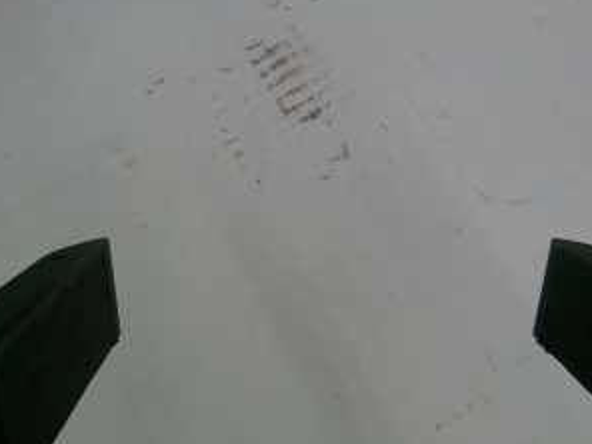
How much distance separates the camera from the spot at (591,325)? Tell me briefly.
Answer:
Depth: 0.081 meters.
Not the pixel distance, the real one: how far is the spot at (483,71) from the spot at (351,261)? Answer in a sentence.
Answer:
It comes to 0.161 meters.
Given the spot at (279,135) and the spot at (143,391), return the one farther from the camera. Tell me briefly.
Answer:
Farther: the spot at (279,135)
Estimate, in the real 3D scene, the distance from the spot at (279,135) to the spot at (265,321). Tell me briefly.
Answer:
Around 0.117 meters.
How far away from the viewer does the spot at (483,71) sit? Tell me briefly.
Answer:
0.297 meters, roughly.
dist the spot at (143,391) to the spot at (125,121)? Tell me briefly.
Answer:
About 0.169 meters apart.
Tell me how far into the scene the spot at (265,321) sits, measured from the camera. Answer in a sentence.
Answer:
That's 0.248 meters.
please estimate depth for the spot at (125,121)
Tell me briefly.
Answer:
Estimated at 0.282 meters.
